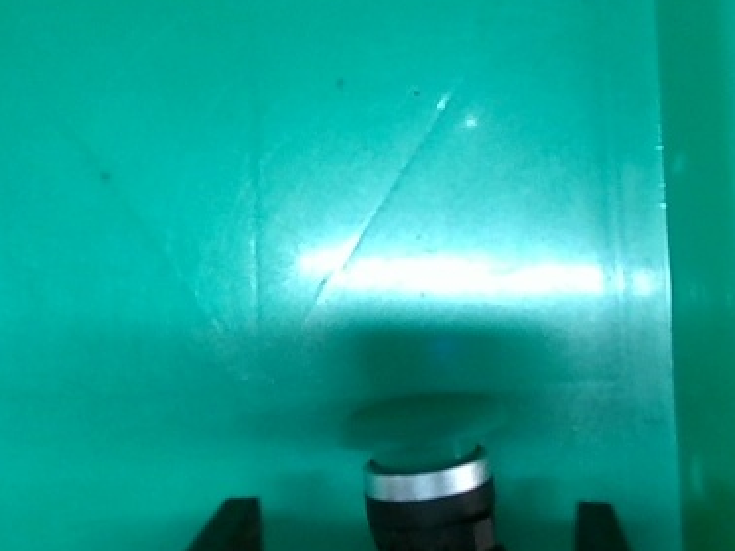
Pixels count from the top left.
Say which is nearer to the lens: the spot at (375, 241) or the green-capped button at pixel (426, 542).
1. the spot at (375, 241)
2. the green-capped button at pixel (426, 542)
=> 2. the green-capped button at pixel (426, 542)
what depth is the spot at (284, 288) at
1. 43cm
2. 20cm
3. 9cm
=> 2. 20cm
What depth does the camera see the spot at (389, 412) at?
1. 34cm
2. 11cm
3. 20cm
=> 3. 20cm
